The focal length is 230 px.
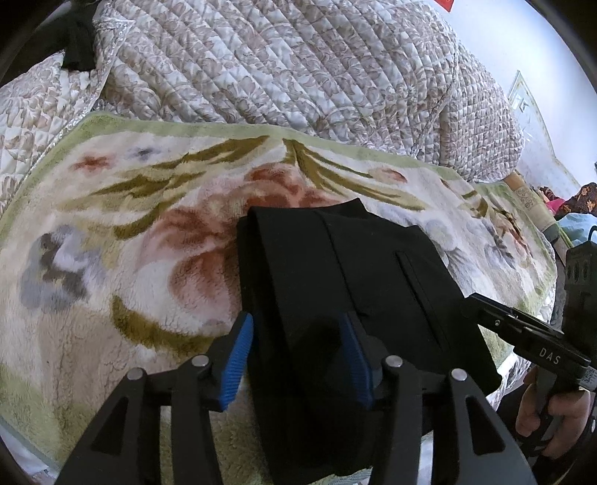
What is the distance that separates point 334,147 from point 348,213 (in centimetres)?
24.2

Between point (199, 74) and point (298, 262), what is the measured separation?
16.00 inches

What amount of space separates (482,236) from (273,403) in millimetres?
468

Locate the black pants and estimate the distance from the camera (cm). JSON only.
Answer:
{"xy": [354, 283], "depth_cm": 15.0}

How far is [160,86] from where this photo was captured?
27.9 centimetres

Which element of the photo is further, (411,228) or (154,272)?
(411,228)

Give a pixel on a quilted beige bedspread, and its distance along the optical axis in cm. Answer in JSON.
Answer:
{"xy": [298, 74], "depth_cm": 35.0}

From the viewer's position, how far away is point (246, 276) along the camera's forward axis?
0.508 feet

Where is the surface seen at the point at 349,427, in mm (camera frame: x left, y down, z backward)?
(-27, 85, -89)

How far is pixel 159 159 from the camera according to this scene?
0.234 meters

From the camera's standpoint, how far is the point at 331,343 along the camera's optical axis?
118 millimetres

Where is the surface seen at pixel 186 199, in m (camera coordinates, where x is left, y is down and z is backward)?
(0.109, -0.057, -0.208)

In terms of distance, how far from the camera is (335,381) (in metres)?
0.105

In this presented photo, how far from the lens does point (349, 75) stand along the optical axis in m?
0.355

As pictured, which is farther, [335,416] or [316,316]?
[316,316]

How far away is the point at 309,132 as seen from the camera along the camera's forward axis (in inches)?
17.06

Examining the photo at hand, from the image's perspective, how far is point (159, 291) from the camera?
14.0 cm

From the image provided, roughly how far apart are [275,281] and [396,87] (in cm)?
49.8

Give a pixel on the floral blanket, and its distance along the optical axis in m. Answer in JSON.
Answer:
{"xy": [112, 261], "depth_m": 0.137}

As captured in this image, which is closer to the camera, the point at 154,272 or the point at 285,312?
the point at 285,312
